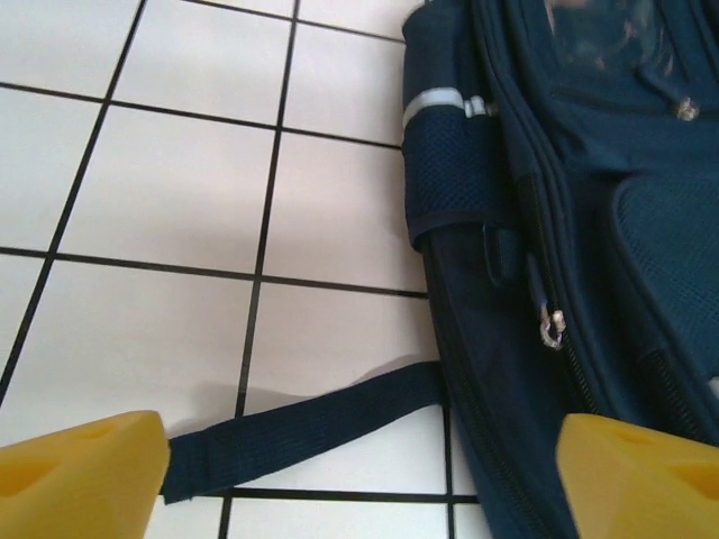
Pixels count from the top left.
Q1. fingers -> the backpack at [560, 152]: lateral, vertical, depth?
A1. Right 9.2 cm, then up 3.1 cm, then forward 14.0 cm

